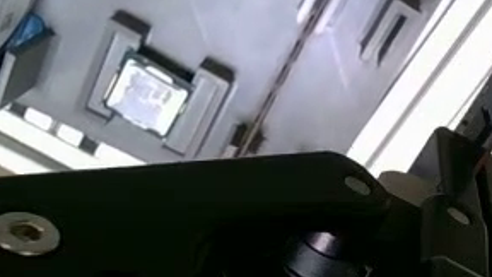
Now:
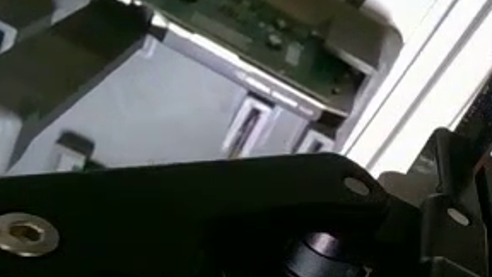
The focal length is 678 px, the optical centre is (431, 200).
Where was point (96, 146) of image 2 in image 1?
[153, 27]
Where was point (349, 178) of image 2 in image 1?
on the gripper
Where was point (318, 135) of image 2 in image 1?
[403, 6]
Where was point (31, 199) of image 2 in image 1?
on the gripper
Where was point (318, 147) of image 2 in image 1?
[400, 23]
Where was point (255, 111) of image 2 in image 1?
out of view
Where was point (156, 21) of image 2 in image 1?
out of view
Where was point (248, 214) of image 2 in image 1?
on the gripper
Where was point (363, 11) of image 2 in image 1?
out of view
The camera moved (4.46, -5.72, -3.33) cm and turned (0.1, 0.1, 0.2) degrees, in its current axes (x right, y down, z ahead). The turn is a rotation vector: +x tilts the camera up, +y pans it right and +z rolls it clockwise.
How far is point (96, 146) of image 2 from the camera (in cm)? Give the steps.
Match in image 1: (153, 27)
Lens distortion: small
Without the rotation = (153, 27) rotated by (-0.1, -0.1, -0.2) degrees = (151, 29)
Parallax in y = 29 - 146 = -117 px
Pixels from centre = 29 - 200 = -171 px
Depth = (focal length × move down - pixels from centre × move ahead) / parallax = (678 × (-5.72) - (-171) × (-3.33)) / (-117) = (-3878.16 - 569.43) / (-117) = -4447.59 / (-117) = 38.0 cm
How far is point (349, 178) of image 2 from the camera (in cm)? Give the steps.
Match in image 1: it moves with the camera, so can't triangulate
Estimated depth ≈ 11.1 cm
